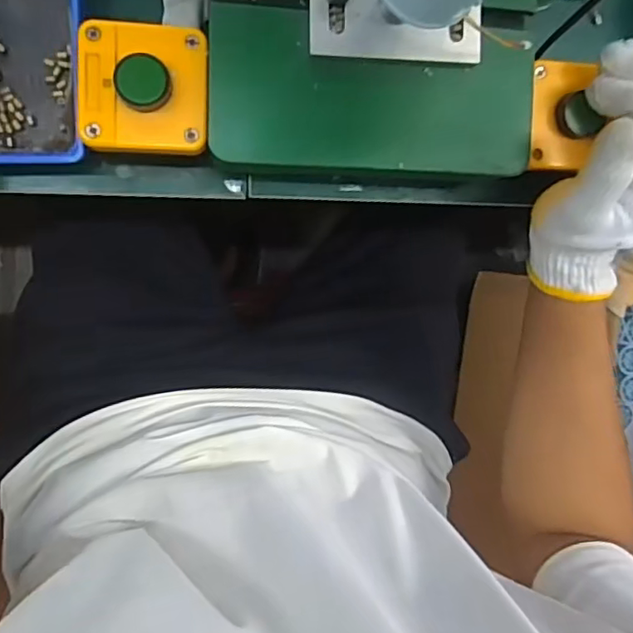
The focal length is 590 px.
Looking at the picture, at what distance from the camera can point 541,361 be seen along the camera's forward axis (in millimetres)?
448

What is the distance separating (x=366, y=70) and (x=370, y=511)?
28.4 centimetres

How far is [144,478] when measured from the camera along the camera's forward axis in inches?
18.74

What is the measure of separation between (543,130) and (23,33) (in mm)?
324

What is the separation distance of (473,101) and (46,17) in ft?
0.860

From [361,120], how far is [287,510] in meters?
0.252

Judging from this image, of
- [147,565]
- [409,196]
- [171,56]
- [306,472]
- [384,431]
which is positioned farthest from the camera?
[384,431]

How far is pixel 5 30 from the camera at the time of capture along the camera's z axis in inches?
13.27

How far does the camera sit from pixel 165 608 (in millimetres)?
322

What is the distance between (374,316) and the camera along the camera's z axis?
584 mm

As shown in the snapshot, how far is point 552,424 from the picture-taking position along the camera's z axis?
451 mm

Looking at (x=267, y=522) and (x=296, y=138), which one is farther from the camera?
(x=267, y=522)

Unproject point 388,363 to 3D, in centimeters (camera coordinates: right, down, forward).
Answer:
(7.1, 4.2, 58.0)

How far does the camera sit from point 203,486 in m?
0.441

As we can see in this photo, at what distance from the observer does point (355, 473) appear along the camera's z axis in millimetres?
450

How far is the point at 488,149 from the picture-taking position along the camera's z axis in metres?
0.343

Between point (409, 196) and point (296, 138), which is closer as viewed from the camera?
point (296, 138)

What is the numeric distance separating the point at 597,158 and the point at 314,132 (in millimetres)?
159

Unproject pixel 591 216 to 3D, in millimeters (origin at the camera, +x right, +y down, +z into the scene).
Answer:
(162, -60, 336)

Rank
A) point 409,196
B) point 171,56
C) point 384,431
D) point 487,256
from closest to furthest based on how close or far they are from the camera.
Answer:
point 171,56 < point 409,196 < point 384,431 < point 487,256

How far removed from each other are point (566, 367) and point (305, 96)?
0.275 m

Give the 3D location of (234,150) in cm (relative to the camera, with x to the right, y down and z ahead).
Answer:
(-4.5, -9.4, 32.2)
